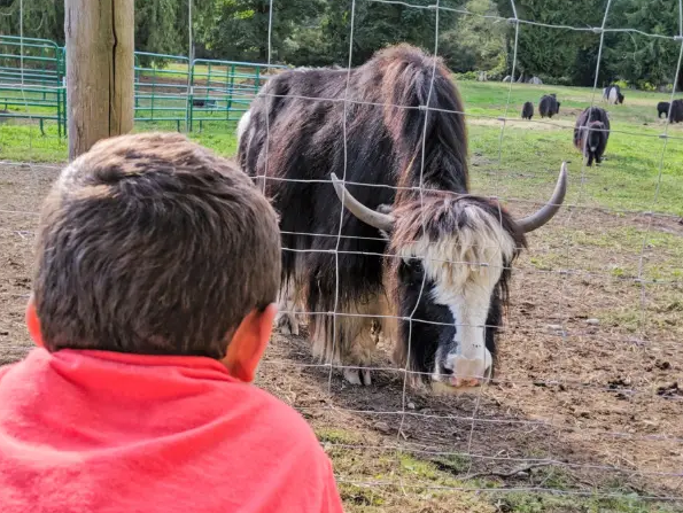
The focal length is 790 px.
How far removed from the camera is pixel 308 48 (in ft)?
23.9

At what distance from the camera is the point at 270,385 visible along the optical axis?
442 centimetres

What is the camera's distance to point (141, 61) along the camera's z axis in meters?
19.2

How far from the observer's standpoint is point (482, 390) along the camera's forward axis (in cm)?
390

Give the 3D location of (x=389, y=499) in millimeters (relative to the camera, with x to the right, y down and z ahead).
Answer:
(198, 1000, 3239)

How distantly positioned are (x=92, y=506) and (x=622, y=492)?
9.89ft

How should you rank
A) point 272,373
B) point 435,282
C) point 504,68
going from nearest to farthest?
point 435,282 → point 272,373 → point 504,68

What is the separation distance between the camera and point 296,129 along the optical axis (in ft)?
17.3

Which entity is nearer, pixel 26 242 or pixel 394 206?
pixel 394 206

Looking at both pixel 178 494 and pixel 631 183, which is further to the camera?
pixel 631 183

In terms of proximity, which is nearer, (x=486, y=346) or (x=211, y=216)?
(x=211, y=216)

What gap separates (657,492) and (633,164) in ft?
43.4

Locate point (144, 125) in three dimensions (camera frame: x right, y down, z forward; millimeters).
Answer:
(-3908, -2589, 15630)

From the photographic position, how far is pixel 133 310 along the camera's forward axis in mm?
1102

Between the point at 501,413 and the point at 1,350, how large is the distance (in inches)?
108

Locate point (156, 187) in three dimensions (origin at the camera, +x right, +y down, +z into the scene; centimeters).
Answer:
(-26, -10, 113)

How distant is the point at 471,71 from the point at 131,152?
15.3 ft

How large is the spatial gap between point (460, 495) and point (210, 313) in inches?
96.9

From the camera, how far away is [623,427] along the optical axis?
13.6 feet

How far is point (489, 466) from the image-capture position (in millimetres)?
3636

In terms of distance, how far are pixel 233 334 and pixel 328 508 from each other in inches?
11.9

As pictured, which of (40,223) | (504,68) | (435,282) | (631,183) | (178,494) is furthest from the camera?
(631,183)

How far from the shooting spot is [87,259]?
1.09 meters
